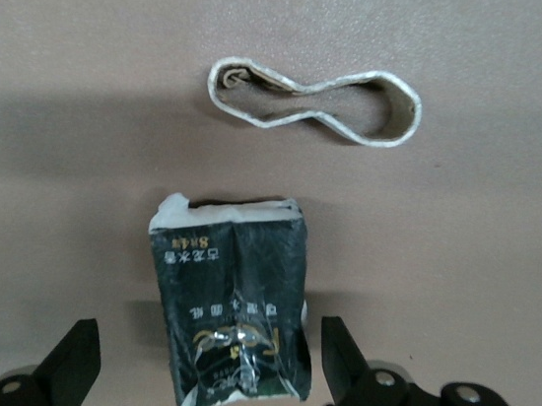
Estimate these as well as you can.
[request] Set the gripper width for the black packet @ (230, 261): how wide is it?
1: 1 cm
2: 5 cm
3: 2 cm
4: 10 cm
[reply] 2: 5 cm
[request] What is the depth value of the black packet @ (230, 261)?
1: 13 cm
2: 3 cm
3: 27 cm
4: 6 cm
[reply] 1: 13 cm
[request] Check the length of the black packet @ (230, 261).
1: 5 cm
2: 7 cm
3: 3 cm
[reply] 2: 7 cm
